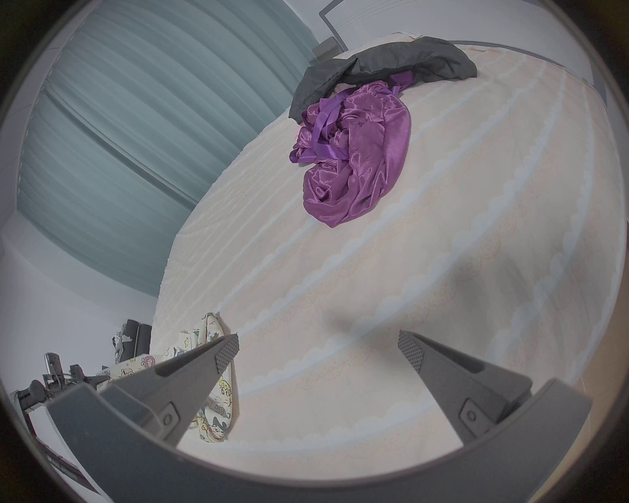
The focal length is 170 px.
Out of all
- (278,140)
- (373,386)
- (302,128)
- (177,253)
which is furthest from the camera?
(177,253)

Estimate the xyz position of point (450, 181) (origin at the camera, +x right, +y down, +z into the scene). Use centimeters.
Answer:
(14.4, -7.5, 14.2)

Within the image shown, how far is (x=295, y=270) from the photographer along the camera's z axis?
21.6 cm

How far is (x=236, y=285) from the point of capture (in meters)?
0.281

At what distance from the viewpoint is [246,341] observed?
8.30 inches

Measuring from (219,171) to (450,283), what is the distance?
163.2cm

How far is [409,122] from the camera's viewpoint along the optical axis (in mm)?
207

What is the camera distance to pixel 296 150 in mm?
322

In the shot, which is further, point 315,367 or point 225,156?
point 225,156

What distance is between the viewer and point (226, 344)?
78 mm

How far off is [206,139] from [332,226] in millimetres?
1482

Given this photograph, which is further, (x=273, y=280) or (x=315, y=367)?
(x=273, y=280)

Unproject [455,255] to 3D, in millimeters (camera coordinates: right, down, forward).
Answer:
(118, 3, 116)

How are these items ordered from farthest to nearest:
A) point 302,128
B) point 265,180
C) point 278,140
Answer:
point 278,140
point 265,180
point 302,128

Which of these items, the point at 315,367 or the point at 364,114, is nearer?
the point at 315,367

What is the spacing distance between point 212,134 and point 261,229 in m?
1.337

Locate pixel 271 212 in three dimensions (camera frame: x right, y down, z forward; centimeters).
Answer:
(-8.3, -7.7, 32.0)

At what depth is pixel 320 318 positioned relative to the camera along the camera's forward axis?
166 mm

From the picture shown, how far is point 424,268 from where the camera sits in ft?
0.423

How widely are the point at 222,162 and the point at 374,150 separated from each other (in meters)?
1.464

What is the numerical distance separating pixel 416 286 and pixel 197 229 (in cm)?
85.4

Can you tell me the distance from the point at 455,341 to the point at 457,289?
0.039m

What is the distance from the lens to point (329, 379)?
0.131 meters
